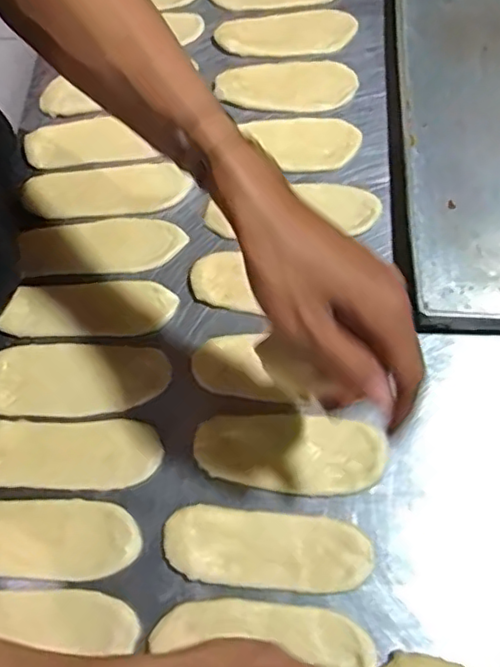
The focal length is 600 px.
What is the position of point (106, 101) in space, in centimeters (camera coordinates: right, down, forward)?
(-8.6, -13.9, 35.8)

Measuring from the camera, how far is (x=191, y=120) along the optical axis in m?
0.318

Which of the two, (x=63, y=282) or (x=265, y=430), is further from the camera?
(x=63, y=282)

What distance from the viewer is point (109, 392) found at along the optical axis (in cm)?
53.8

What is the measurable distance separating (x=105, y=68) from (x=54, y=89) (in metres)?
0.364

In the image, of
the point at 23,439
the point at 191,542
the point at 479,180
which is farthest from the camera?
the point at 479,180

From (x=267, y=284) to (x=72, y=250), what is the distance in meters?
0.332

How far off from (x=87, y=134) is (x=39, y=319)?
21.0 centimetres

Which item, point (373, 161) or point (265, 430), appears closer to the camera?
point (265, 430)

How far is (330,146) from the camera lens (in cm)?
62.4

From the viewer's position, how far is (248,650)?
1.125 feet

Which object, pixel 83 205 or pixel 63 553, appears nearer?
pixel 63 553

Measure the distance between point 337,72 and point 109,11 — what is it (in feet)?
1.275

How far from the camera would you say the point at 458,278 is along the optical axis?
54.8cm

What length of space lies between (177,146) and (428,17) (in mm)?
507

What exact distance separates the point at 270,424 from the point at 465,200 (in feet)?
0.952

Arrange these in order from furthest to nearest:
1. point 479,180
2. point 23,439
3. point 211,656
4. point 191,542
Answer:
point 479,180, point 23,439, point 191,542, point 211,656

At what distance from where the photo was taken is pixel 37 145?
2.079 ft

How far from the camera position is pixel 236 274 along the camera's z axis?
56.9 centimetres

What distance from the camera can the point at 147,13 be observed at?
0.331m

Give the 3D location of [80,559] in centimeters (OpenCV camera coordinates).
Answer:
(-13.1, 17.5, 47.9)

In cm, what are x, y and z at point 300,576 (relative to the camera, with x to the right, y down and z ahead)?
(3.9, 18.6, 46.8)

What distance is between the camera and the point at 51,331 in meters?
0.566
